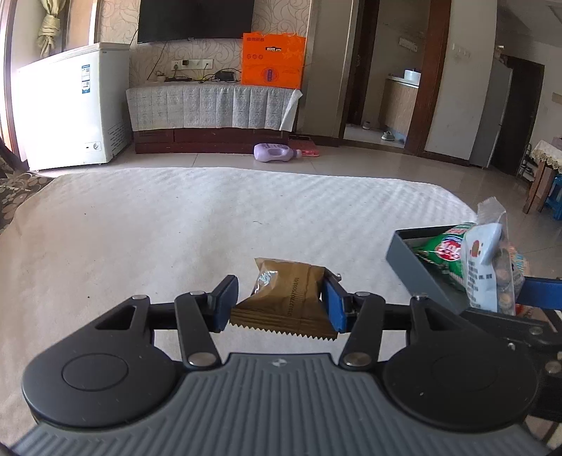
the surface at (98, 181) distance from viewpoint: 0.39 metres.
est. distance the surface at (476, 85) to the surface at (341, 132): 1.80 metres.
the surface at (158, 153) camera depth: 1.75 metres.
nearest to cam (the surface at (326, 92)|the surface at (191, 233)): The surface at (191, 233).
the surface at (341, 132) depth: 2.26 metres.
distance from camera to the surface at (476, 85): 2.05 metres.
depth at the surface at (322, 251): 0.31 metres.
